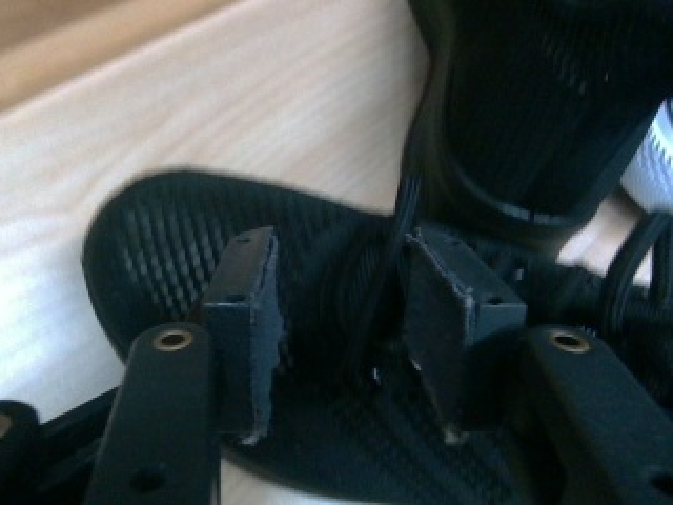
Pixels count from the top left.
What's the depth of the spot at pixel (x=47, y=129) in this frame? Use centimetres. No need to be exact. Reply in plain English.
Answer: From the viewpoint of this photo, the spot at pixel (x=47, y=129) is 20 centimetres away.
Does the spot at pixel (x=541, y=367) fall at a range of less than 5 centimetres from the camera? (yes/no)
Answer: no
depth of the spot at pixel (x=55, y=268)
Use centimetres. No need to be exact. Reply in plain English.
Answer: The range from the camera to the spot at pixel (x=55, y=268) is 18 centimetres.
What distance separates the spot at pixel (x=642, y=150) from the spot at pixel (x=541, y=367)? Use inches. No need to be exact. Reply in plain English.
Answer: The distance separating the spot at pixel (x=642, y=150) and the spot at pixel (x=541, y=367) is roughly 8 inches.
